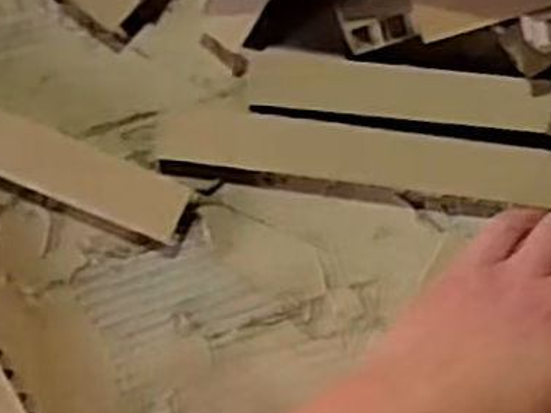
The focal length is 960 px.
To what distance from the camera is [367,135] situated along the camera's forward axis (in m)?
0.488

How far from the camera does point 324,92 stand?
496mm

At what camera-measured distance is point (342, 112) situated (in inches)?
19.35

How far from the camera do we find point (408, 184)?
47.9cm

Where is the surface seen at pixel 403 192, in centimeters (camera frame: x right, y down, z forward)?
(6.4, -0.7, 48.0)

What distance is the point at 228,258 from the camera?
493 mm

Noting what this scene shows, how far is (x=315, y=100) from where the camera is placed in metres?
0.496

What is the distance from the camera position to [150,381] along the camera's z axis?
487 mm

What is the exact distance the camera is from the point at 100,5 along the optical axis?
0.512 metres

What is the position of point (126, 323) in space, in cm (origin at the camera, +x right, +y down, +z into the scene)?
(-6.8, 5.8, 49.2)

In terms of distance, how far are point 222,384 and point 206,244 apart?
6.9 cm

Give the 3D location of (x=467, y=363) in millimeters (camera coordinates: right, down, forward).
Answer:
(73, 60, 362)

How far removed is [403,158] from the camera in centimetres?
48.2
